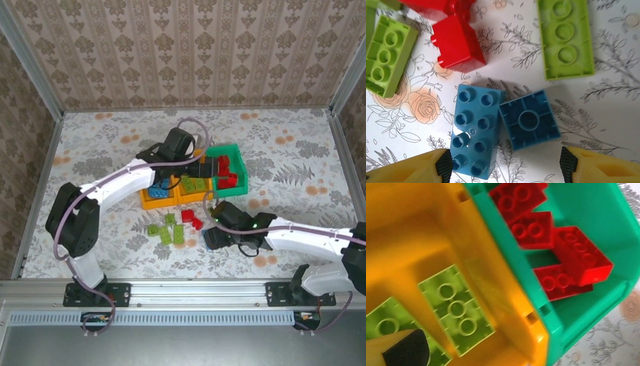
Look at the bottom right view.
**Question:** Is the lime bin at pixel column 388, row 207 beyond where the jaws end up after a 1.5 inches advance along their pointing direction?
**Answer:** Yes

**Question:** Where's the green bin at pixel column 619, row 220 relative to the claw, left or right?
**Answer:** Right

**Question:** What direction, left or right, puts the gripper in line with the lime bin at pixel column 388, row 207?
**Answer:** Left

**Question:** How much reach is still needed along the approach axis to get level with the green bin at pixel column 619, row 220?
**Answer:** 13.3 centimetres

